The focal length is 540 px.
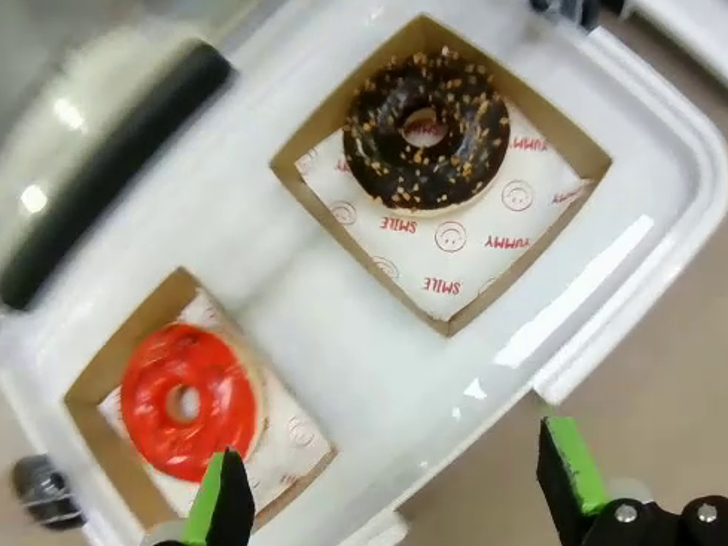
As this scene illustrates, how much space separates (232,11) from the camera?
0.360 meters

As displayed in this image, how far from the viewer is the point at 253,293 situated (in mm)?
321

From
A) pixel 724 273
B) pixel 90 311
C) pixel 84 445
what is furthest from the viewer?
pixel 90 311

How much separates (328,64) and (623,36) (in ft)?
0.641

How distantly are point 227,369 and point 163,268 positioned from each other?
3.77 inches

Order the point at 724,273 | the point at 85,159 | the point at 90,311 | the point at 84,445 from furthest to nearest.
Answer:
the point at 90,311, the point at 84,445, the point at 724,273, the point at 85,159

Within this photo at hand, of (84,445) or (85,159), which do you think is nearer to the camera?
(85,159)

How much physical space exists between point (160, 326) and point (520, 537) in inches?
9.78

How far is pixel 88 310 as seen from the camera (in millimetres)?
347

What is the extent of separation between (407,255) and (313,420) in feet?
0.355

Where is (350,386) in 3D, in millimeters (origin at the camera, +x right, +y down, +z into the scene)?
(-7, 64, 299)

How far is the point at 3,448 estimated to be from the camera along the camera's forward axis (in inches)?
13.70

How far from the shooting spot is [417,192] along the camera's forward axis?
278 mm

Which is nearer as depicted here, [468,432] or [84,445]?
[468,432]

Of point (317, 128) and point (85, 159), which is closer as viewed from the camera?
point (85, 159)

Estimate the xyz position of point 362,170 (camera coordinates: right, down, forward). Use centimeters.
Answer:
(-0.1, -5.6, 29.0)

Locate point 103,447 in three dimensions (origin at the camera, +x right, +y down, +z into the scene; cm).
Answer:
(-16.7, 11.2, 30.6)

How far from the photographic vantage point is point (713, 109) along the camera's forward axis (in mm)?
281

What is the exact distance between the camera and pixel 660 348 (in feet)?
0.891

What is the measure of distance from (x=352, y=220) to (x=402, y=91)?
0.264 ft

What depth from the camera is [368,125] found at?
0.287 meters

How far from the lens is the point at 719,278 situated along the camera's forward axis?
0.269 meters

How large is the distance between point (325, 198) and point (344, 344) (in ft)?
0.286
